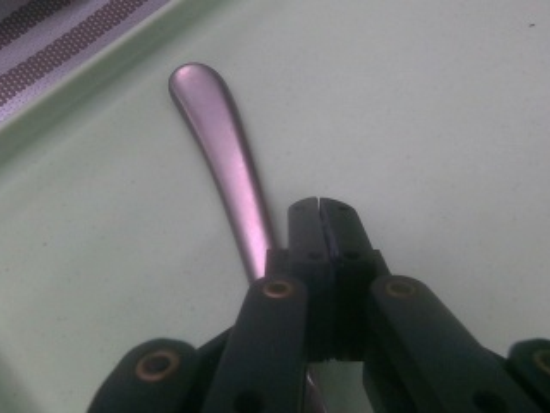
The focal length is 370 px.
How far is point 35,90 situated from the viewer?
0.437 ft

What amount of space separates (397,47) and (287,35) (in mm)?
41

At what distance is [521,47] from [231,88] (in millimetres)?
108

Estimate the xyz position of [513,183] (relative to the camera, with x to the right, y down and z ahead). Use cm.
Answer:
(7.8, -0.8, 12.0)

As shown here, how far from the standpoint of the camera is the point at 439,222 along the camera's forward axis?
0.379ft

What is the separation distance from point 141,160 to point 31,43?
0.068m

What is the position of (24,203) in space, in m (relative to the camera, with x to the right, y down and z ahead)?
(-0.079, -0.001, 0.118)

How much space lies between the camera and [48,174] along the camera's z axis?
4.76 inches

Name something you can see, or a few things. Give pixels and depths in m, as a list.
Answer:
- metal utensil handle [224, 136]: 0.123 m

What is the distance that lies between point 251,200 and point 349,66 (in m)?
0.061

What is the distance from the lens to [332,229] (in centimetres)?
8.4

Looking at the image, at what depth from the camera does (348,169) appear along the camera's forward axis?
0.397ft

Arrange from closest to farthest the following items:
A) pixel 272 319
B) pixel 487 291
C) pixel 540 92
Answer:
pixel 272 319, pixel 487 291, pixel 540 92

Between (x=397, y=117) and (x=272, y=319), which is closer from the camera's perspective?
(x=272, y=319)

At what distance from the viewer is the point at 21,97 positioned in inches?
5.21

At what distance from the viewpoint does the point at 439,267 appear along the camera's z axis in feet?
0.366

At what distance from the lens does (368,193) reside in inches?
4.67

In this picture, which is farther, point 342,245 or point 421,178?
point 421,178
